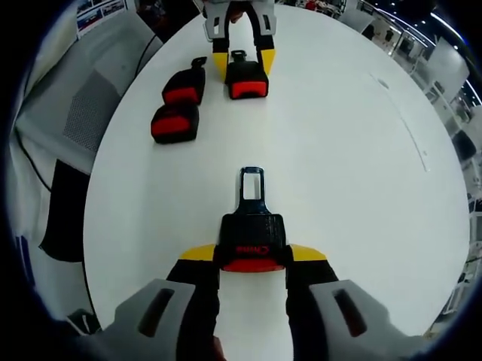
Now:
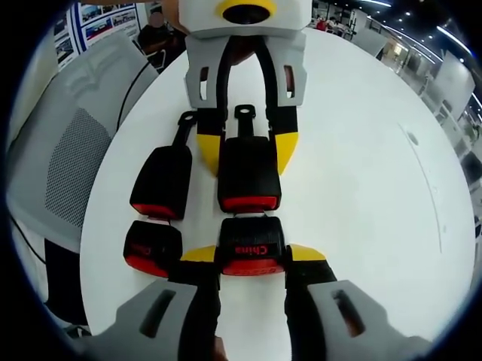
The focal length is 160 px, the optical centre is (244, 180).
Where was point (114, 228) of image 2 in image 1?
[136, 132]
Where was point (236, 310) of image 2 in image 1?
[243, 166]
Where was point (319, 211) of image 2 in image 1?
[299, 107]
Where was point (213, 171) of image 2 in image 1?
[222, 79]
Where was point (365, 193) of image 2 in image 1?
[336, 105]
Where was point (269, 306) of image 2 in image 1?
[271, 162]
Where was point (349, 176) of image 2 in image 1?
[320, 93]
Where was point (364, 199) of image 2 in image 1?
[335, 107]
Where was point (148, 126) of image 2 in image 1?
[164, 72]
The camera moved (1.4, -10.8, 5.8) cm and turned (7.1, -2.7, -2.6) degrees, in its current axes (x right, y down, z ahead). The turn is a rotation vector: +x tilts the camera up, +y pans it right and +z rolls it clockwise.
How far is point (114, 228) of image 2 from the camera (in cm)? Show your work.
Same point in image 1: (136, 132)
Lens distortion: too large to triangulate
Depth ~ 13.6 cm
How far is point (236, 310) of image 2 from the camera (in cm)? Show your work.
Same point in image 1: (243, 166)
Lens distortion: too large to triangulate
Depth ~ 10.5 cm
